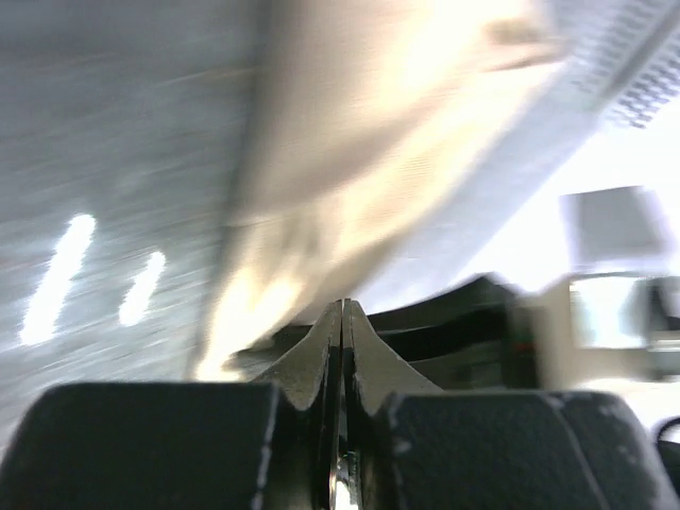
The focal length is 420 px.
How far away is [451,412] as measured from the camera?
3.2cm

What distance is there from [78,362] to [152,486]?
0.451 feet

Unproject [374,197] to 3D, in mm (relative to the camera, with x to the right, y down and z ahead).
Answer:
(14, -29, 202)

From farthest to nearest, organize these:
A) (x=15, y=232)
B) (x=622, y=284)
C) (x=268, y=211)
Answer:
(x=268, y=211) → (x=622, y=284) → (x=15, y=232)

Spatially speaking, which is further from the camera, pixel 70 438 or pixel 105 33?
pixel 105 33

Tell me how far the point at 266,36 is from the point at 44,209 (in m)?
0.065

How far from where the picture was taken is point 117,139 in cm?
9.2

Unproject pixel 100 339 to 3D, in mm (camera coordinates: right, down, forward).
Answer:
(-84, 28, 140)

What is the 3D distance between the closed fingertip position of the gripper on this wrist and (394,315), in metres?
0.046

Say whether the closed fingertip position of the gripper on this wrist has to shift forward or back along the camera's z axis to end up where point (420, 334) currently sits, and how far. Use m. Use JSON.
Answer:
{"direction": "forward", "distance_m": 0.025}

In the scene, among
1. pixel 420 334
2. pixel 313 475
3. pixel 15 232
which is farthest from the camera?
pixel 420 334

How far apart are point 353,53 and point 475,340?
0.375 feet

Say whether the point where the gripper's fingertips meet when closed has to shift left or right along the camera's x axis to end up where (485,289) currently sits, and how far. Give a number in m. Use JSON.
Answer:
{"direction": "right", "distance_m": 0.059}

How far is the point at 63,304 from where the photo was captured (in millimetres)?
116

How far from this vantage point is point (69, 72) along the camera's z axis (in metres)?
0.075

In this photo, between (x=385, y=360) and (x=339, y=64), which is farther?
(x=339, y=64)

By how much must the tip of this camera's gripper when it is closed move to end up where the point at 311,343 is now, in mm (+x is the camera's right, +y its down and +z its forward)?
(-7, 3, -47)

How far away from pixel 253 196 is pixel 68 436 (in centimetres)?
11.8

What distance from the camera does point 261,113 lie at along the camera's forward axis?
0.385 feet

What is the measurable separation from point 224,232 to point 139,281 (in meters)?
0.032

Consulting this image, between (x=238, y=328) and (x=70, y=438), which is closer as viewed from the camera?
(x=70, y=438)

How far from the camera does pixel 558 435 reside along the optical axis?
3.1 cm

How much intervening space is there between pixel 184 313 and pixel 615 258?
15.3cm

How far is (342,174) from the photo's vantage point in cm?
16.9

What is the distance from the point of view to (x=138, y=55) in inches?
3.21

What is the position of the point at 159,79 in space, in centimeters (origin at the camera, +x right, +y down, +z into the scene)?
(-4.0, -3.8, 8.8)

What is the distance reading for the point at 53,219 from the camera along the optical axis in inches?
3.72
